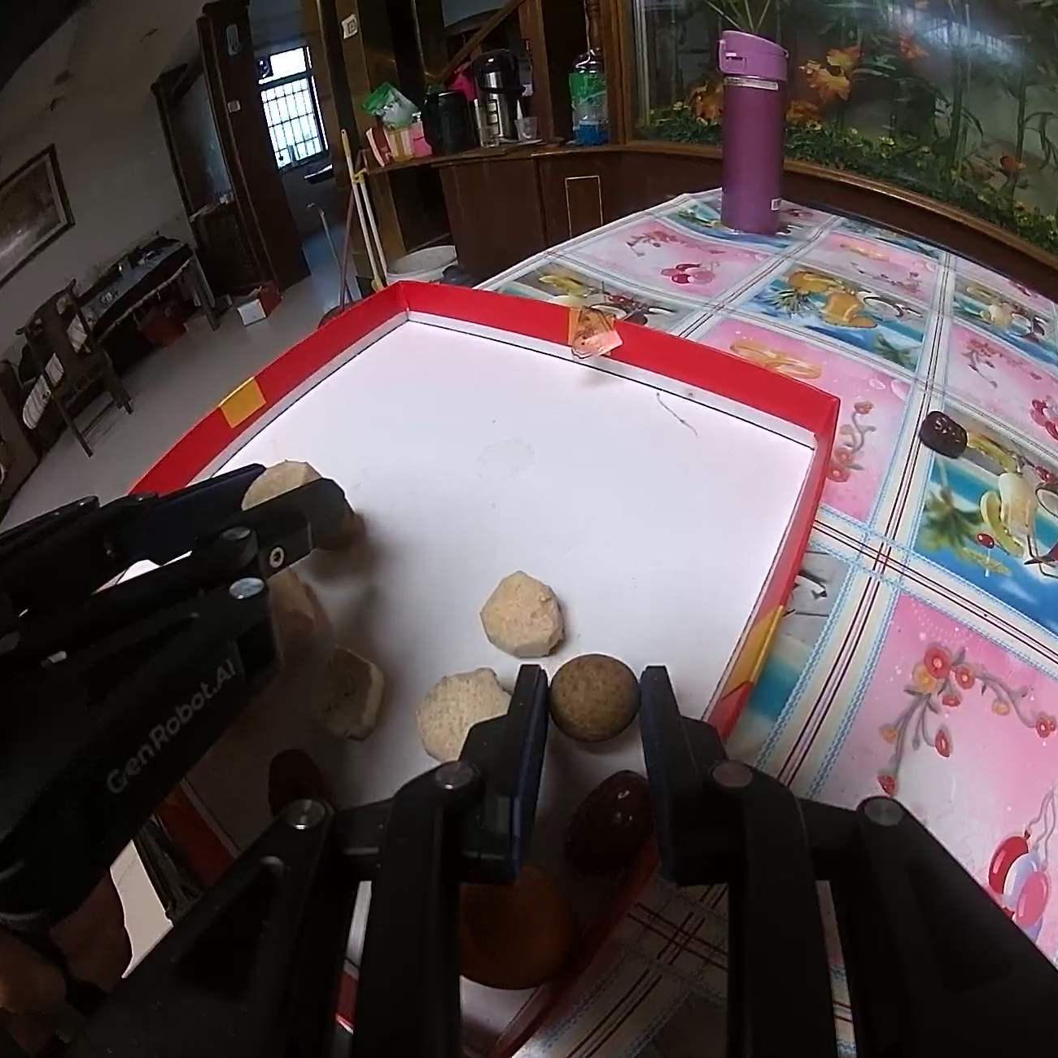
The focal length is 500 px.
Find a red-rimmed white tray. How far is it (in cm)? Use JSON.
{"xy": [680, 351], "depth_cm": 21.1}
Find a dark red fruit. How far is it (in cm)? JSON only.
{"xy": [611, 819], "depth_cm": 10.5}
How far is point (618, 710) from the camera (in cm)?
11.0
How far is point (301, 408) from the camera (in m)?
0.230
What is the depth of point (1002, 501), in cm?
18.2
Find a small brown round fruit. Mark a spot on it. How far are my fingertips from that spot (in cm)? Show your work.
Where the fingertips would meet: pixel (596, 688), depth ≈ 12.9 cm
Small brown round fruit: pixel (595, 698), depth ≈ 11.0 cm
Ahead = object depth − fingertip depth = 11.0 − 12.9 = -1.9 cm
Right of the fingertips ≈ 0.0 cm
Down from the fingertips ≈ -0.3 cm
Total distance = √(ahead² + right² + down²) = √((-1.9)² + 0.0² + (-0.3)²) = 1.9 cm
